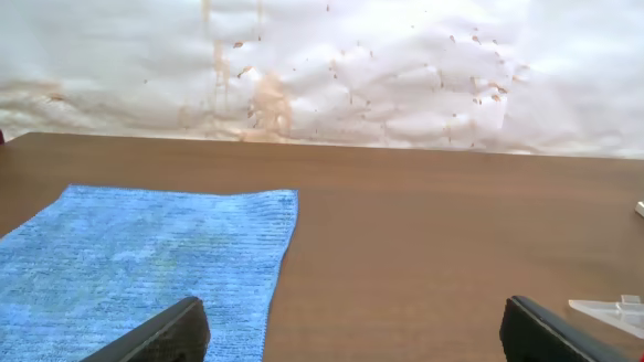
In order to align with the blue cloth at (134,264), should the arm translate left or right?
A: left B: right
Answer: A
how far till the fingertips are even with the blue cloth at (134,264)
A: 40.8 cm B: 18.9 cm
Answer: B
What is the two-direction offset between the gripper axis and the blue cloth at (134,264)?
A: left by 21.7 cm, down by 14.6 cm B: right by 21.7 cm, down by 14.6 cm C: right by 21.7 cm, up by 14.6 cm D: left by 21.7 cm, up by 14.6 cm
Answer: A
